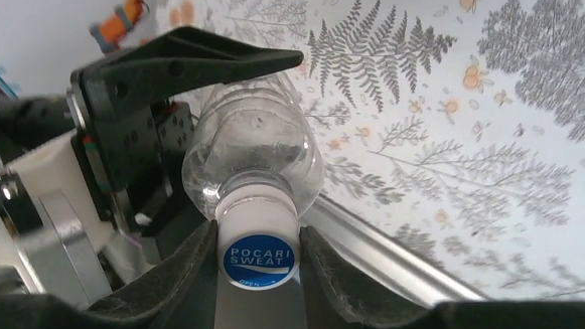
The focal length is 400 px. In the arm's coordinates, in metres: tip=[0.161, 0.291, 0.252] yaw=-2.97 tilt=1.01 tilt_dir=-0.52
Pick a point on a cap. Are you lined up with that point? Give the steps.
Cap: pixel (257, 259)
Spot straight below the gripper: (511, 147)
Offset right in the picture ≈ 0.013 m (measured parallel to the ground, though from here the point appears left of the landing spot)
Offset up in the picture ≈ -0.002 m
Picture right, in the arm's axes = (cos(yaw), sin(yaw)) = (cos(-2.97), sin(-2.97)) = (-0.985, -0.171)
Picture up, in the arm's axes = (-sin(yaw), cos(yaw)) = (0.171, -0.985)
Move = offset right × picture right + offset up × picture up = 0.013 × (-0.985, -0.171) + (-0.002) × (0.171, -0.985) = (-0.013, 0.000) m
Goal = tip + move = (0.161, 0.291) + (-0.013, 0.000) = (0.148, 0.291) m
Length of the move = √((-0.013)² + 0.000²) = 0.013 m
Lined up (within 0.02 m)? 0.013 < 0.02, so yes
